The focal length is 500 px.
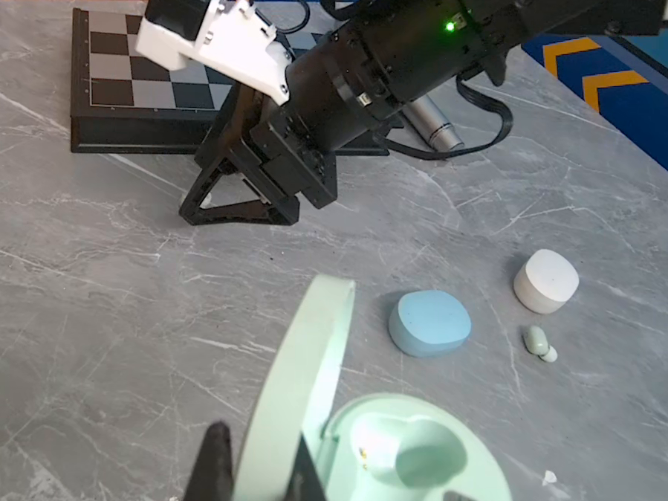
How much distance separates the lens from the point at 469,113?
644 millimetres

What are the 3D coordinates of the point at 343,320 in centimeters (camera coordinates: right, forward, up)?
(0.1, 10.8, -1.3)

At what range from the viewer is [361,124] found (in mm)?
283

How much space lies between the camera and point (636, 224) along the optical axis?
61.4 centimetres

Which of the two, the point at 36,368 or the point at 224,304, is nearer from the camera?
the point at 36,368

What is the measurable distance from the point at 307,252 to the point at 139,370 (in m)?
0.162

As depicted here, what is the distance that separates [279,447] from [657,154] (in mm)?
855

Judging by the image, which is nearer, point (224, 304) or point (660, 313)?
point (224, 304)

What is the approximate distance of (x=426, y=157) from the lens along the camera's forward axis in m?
0.554

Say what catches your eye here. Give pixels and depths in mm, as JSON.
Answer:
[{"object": "open mint case", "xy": [490, 473], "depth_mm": 121}]

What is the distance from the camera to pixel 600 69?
2.661 ft

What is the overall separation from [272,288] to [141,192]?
131 millimetres

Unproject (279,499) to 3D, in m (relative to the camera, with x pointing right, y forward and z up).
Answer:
(-0.009, 0.080, -0.034)

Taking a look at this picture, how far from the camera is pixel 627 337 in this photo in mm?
498

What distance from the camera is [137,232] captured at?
1.215 feet

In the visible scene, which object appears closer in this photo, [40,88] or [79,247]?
[79,247]

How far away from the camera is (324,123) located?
0.282 m

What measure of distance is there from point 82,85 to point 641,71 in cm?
76.7
